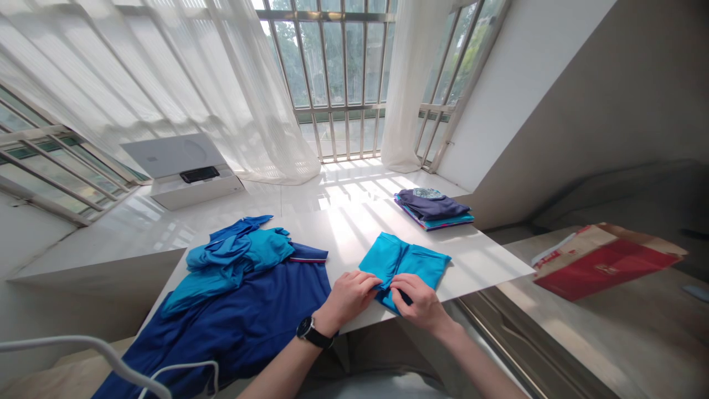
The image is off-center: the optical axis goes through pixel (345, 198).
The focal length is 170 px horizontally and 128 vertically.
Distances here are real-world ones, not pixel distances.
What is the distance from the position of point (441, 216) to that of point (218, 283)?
25.00 inches

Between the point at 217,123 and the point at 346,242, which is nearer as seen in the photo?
the point at 346,242

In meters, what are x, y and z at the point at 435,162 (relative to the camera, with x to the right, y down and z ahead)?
(0.530, -0.279, 1.007)

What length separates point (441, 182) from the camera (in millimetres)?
1009

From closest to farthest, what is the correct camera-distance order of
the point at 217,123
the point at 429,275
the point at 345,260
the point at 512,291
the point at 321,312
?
the point at 321,312
the point at 429,275
the point at 345,260
the point at 512,291
the point at 217,123

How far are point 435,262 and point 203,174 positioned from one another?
122.4 cm

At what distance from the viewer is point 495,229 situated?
1199mm

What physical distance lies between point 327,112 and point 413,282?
1.105 meters

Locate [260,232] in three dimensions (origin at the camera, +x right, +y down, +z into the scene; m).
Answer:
(-0.262, 0.139, 0.529)

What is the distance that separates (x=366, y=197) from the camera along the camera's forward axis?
2.866 ft

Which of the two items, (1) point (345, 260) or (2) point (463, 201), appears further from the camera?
(2) point (463, 201)

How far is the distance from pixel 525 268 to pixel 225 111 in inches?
52.99

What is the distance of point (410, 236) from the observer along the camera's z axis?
1.772ft

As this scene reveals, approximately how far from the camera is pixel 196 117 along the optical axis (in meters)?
0.823

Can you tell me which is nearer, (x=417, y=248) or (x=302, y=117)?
(x=417, y=248)

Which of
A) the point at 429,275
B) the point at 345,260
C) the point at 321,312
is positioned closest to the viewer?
the point at 321,312

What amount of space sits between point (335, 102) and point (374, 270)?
1.074 metres

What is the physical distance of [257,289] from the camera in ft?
1.326

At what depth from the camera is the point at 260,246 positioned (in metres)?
0.473

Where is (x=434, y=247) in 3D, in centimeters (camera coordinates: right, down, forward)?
(26.2, 18.8, 50.2)

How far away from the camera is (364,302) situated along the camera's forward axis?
1.153 feet

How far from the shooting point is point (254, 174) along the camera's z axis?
1.113 m

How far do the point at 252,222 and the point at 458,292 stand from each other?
0.654 meters
